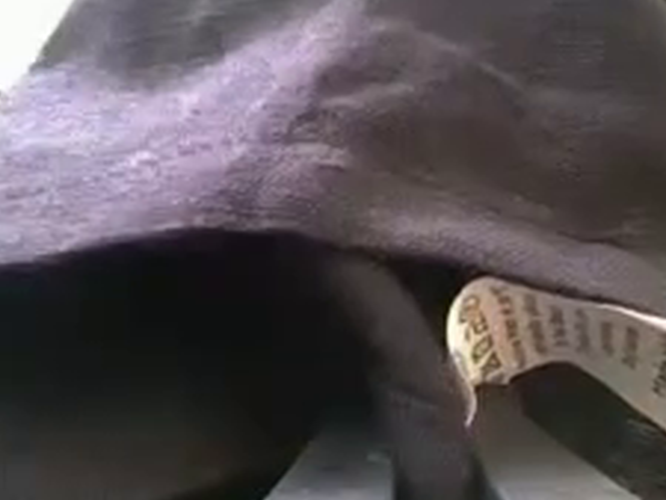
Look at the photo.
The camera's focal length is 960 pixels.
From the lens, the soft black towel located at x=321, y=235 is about 100 millimeters away.
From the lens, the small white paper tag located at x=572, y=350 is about 115 millimeters away.
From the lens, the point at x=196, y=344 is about 113 millimeters away.
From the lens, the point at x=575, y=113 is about 127 millimeters away.
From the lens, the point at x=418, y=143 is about 117 millimeters away.
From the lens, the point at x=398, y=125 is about 118 millimeters away.
